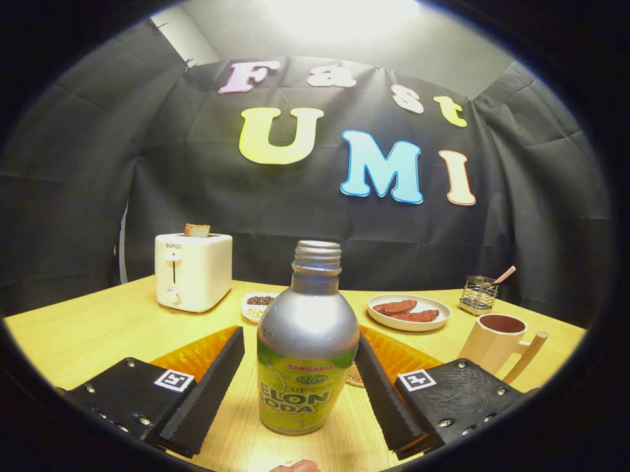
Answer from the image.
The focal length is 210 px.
(1) Taking the orange mat @ (201, 354) as the closer one, how much farther is the toaster @ (193, 270)? Spell it out.
Solution: two hundred thirty-nine millimetres
(2) How far away from the viewer does the bottle @ (308, 341) sit? Spell it out.
Solution: ninety-six millimetres
(3) Between the orange mat @ (201, 354) and the toaster @ (193, 270), what's the distance? Spell it out.
Solution: two hundred eighty-three millimetres
(4) Let me know the depth of the spot at pixel (466, 185). Spell it out.
Solution: seven hundred eighty-eight millimetres
(5) Please compute the straight-line distance between the bottle @ (308, 341) and the spot at pixel (178, 234). Spell it out.
Solution: four hundred fifty-four millimetres
